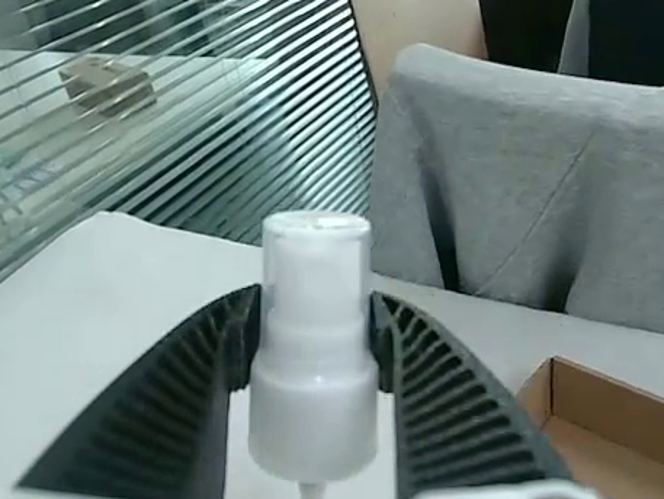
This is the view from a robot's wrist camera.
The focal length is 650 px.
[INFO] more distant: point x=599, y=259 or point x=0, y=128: point x=0, y=128
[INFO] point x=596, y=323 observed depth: 0.594 metres
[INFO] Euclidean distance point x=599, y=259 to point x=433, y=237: 0.144 metres
